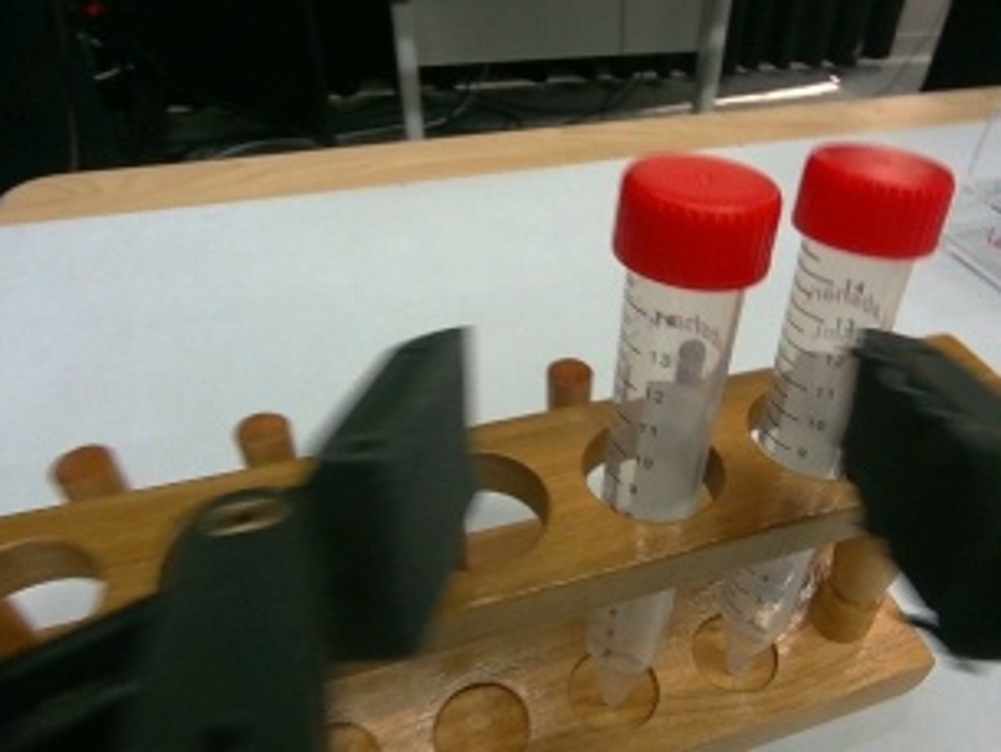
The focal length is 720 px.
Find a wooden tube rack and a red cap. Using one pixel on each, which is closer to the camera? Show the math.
Wooden tube rack: pixel (493, 691), depth ≈ 15.8 cm
Red cap: pixel (697, 201), depth ≈ 8.6 cm
Comparison: 8.6 < 15.8
Closer to the camera: red cap
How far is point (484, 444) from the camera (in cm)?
11.7
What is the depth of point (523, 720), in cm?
15.3
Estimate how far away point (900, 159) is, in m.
0.103
